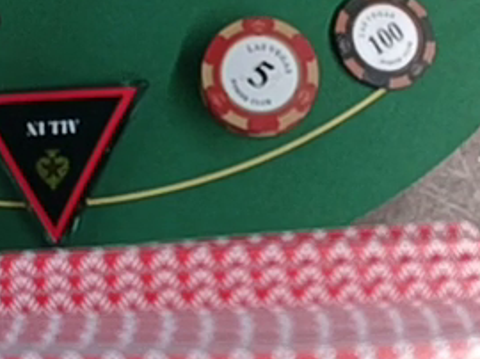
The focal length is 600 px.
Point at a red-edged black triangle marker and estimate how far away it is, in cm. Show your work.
Pixel: (52, 137)
Edges: (55, 89), (66, 233)
Size in pixels = sqrt((66 - 55)^2 + (233 - 89)^2) = 144 px
Real size ≈ 5.1 cm
Depth = focal length * real size / size in pixels = 600 * 5.1 / 144 = 21.2 cm
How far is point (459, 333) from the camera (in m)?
0.057
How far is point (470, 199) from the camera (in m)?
0.229
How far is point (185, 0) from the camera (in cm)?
20.9
